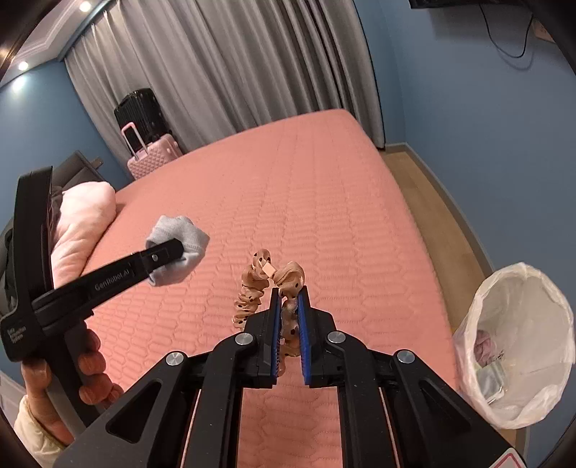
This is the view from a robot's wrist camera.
**Question:** between the surface at (x=331, y=149) and the surface at (x=238, y=93) which is further from camera
[A] the surface at (x=331, y=149)
[B] the surface at (x=238, y=93)
**Answer:** [B] the surface at (x=238, y=93)

**Question:** Can you tell me whether the surface at (x=382, y=231) or the surface at (x=379, y=346) is closer to the camera?
[A] the surface at (x=379, y=346)
[B] the surface at (x=382, y=231)
**Answer:** [A] the surface at (x=379, y=346)

**Question:** From where this photo was taken, how far away is the surface at (x=406, y=140)?
[A] 130.7cm
[B] 66.5cm
**Answer:** [A] 130.7cm

